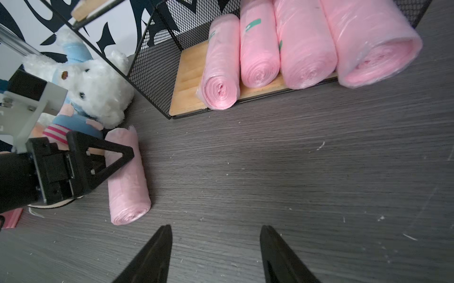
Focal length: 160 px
Q: If the hand keeps moving straight where it points, how far until the fingertips are level with the pale pink roll near (x=379, y=43) in millimeters? Number only.
A: 87
Q: how much sideways and how much vertical for the gripper to target the pale pink roll near (x=379, y=43)
In millimeters, please.
A: right: 128, then up: 97
